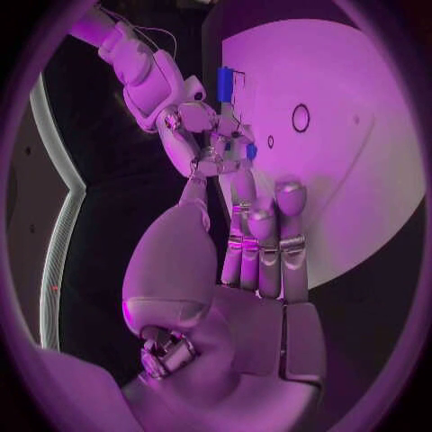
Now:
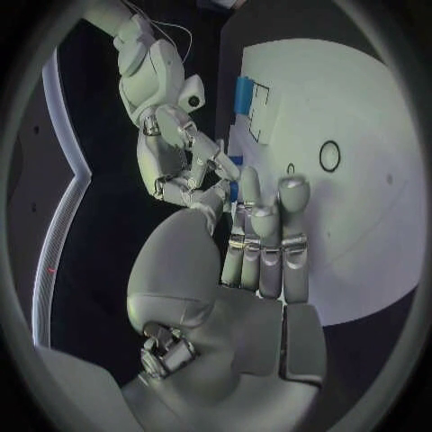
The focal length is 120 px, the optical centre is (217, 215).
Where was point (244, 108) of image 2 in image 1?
[226, 96]
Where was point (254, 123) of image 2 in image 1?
[236, 108]
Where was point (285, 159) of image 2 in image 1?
[265, 133]
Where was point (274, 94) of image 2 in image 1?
[250, 77]
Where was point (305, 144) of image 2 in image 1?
[280, 114]
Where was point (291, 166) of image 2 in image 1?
[270, 138]
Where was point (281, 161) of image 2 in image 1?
[261, 136]
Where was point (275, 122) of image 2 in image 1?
[254, 103]
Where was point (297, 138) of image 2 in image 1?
[272, 111]
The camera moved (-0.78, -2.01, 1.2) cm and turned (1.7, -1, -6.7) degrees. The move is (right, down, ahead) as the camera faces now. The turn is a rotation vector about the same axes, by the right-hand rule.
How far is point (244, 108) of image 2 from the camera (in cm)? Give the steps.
Match in image 1: (226, 96)
Lens distortion: too large to triangulate
Depth by eye ≈ 19.1 cm
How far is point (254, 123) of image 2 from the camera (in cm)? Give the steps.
Match in image 1: (236, 108)
Lens distortion: too large to triangulate
Depth by eye ≈ 16.3 cm
